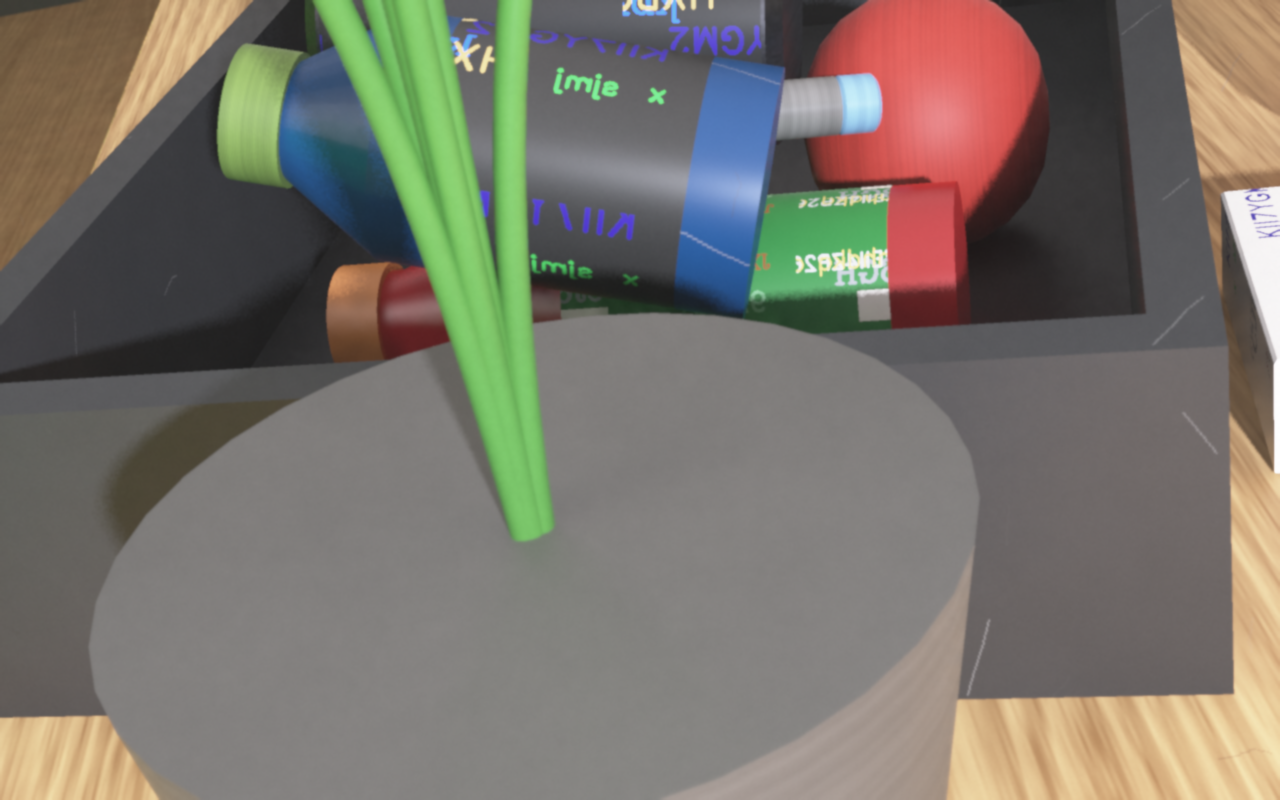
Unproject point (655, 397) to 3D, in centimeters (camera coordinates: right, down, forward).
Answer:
(0.2, 0.0, 29.0)

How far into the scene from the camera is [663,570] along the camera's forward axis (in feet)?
0.83

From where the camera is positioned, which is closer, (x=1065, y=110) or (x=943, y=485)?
(x=943, y=485)

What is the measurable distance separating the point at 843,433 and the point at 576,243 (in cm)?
15.3

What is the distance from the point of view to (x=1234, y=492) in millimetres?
429

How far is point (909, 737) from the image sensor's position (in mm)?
240

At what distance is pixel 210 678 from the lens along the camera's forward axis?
9.77 inches

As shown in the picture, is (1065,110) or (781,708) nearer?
(781,708)

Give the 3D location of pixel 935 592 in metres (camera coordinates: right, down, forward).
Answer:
(0.035, 0.023, 0.239)

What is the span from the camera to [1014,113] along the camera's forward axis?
50.3 cm

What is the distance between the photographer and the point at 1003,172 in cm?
50.6

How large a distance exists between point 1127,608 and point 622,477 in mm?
135

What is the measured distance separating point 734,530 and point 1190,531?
0.13 m

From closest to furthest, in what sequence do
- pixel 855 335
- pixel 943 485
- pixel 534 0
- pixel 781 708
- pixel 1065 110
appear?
pixel 781 708, pixel 943 485, pixel 855 335, pixel 534 0, pixel 1065 110

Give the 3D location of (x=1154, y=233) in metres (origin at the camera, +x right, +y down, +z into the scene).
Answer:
(0.096, -0.031, 0.376)

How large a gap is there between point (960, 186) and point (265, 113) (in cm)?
17.9

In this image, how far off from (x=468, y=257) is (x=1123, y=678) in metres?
0.19

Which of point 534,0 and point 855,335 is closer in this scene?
point 855,335

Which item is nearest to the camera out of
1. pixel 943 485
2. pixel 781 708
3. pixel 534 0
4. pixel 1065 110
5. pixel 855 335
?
pixel 781 708

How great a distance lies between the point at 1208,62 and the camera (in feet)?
2.06

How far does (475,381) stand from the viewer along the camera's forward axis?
0.25 metres

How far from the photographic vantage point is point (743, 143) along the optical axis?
0.41 metres

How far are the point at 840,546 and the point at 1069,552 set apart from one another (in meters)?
0.12
